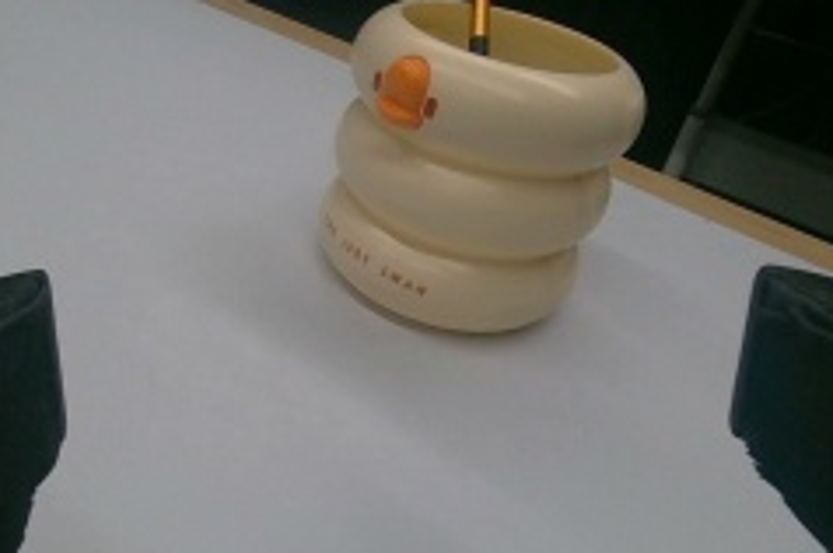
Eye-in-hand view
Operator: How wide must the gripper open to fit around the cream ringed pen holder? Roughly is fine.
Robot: 96 millimetres
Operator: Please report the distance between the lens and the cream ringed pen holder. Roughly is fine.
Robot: 240 millimetres
